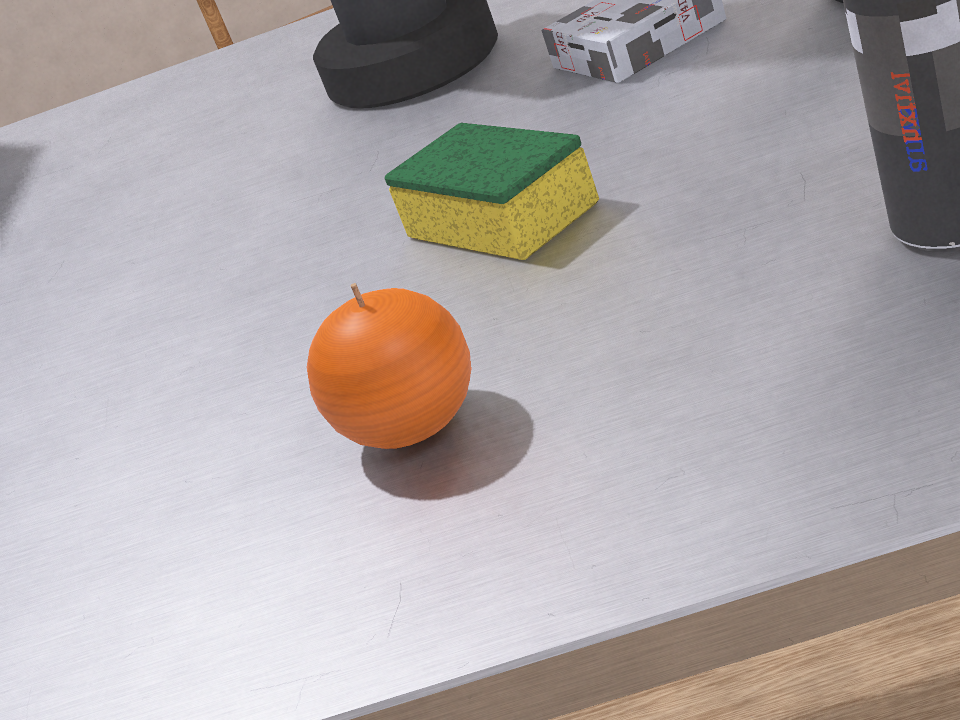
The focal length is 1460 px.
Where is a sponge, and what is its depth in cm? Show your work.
Position in the image: (493, 189)
Endpoints: (385, 180), (596, 202)
Size in the image = sqrt((596 - 385)**2 + (202 - 180)**2) = 212 px
Real size ~ 11.0 cm
Depth = focal length * real size / size in the image = 1460 * 11.0 / 212 = 75.8 cm
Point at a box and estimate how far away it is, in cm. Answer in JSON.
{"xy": [626, 34], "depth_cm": 85.4}
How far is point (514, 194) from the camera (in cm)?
69.9
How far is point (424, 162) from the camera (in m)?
0.756
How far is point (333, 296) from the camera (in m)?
0.750
